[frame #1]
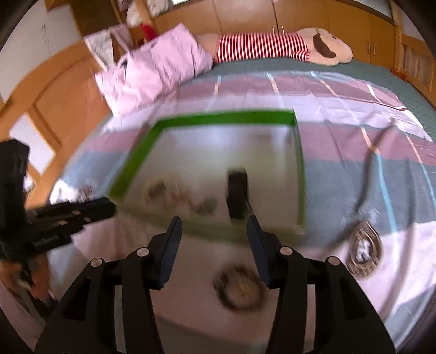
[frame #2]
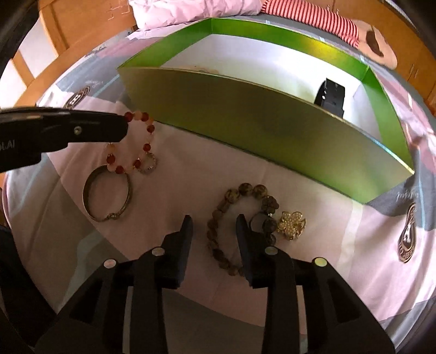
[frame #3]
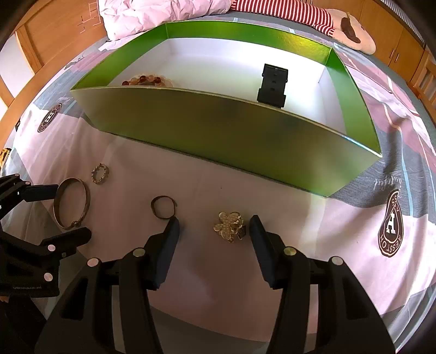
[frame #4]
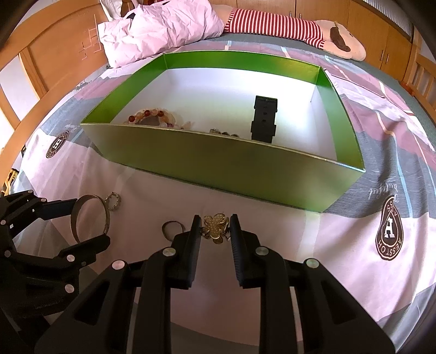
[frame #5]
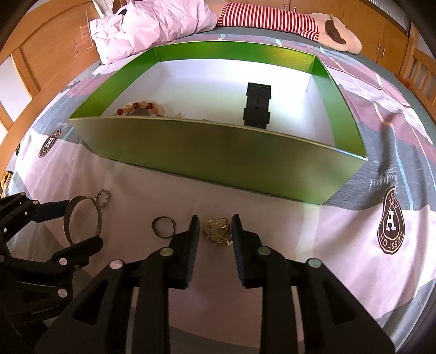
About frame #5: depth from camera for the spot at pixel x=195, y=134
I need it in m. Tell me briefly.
Roughly 0.102 m.
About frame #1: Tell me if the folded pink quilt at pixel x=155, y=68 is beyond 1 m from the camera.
No
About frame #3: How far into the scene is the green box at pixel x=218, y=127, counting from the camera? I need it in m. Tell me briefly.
About 0.103 m.
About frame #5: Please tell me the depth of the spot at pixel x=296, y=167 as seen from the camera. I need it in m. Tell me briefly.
That's 0.100 m.
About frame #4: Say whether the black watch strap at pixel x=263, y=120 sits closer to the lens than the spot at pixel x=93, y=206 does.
Yes
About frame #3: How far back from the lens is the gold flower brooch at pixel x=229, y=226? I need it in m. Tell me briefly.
Somewhere near 0.113 m.
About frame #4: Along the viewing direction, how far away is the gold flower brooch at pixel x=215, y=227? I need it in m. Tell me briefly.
It's about 0.116 m away.
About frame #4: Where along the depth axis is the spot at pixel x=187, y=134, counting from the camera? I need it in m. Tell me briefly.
0.108 m, roughly.
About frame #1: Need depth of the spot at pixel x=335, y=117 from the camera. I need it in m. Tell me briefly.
Somewhere near 0.311 m.
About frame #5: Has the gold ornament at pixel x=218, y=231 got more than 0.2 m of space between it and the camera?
No
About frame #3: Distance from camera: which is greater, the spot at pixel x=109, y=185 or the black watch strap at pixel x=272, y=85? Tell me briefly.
My answer is the spot at pixel x=109, y=185.
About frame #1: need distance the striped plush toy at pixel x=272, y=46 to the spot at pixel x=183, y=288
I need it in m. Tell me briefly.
Around 1.036 m, point to point.
